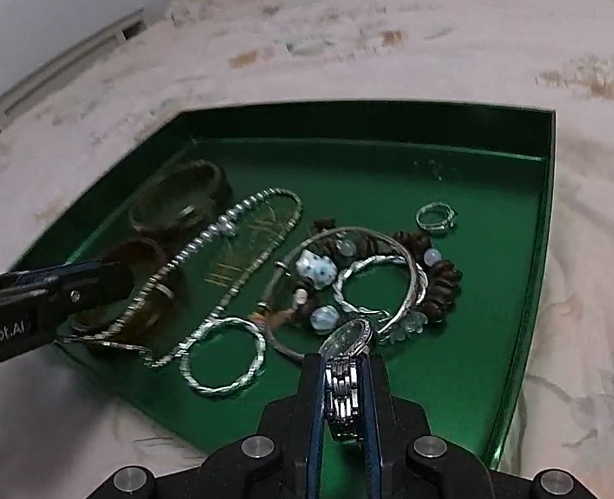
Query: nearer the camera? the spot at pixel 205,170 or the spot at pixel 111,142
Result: The spot at pixel 205,170
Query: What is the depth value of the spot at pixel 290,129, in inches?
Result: 11.7 inches
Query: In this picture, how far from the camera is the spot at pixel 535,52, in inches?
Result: 12.6 inches
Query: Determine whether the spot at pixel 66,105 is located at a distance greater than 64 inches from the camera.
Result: No
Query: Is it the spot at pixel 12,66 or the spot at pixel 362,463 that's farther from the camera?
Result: The spot at pixel 12,66
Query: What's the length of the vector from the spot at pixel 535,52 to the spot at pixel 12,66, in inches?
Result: 66.0 inches
